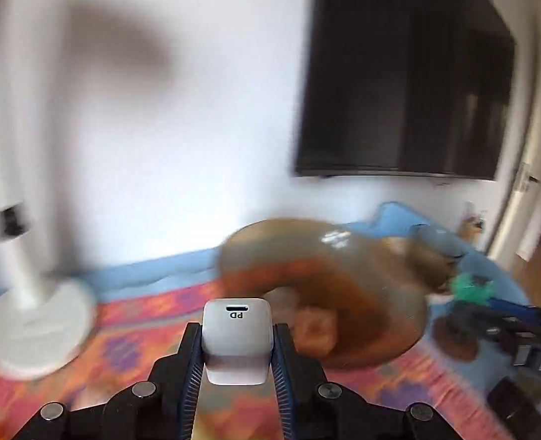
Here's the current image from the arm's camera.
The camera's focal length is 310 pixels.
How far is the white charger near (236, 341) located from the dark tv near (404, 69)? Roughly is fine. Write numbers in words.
forty-nine centimetres

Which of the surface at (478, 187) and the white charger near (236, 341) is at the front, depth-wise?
the white charger near (236, 341)

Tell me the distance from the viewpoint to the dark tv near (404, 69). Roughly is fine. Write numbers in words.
forty-three centimetres

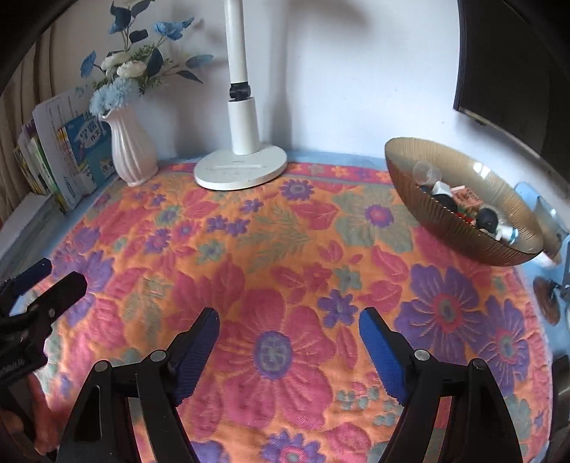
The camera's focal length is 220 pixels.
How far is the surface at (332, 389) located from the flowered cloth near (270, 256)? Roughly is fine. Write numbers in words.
thirteen centimetres

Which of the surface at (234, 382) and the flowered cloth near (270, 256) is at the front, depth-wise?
the surface at (234, 382)

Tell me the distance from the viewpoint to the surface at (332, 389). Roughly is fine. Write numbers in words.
thirteen centimetres

